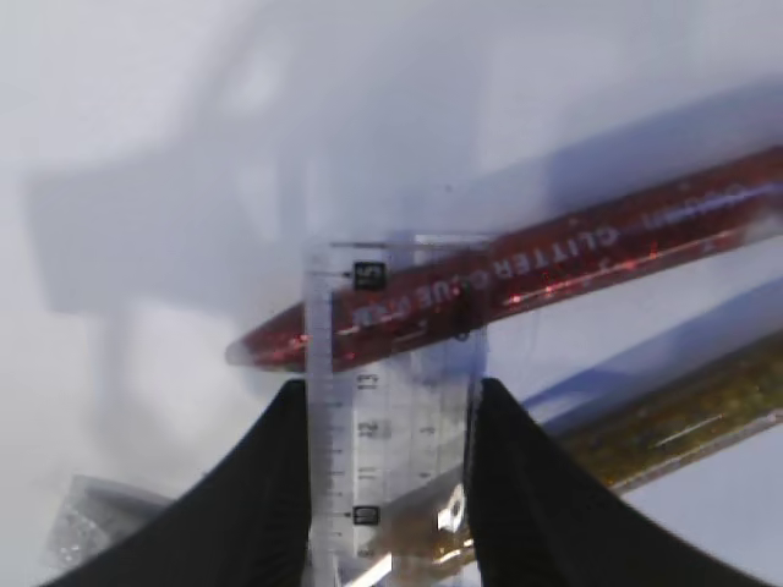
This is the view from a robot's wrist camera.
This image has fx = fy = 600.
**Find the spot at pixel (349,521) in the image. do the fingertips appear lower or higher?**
Higher

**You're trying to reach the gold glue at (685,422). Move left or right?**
Right

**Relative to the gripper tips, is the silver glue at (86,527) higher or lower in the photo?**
Lower

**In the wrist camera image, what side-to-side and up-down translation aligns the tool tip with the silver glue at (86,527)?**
0.062 m to the left, then 0.026 m down

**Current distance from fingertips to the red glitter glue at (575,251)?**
0.048 m

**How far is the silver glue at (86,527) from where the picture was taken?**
0.125 m

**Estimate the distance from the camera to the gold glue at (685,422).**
0.113 m

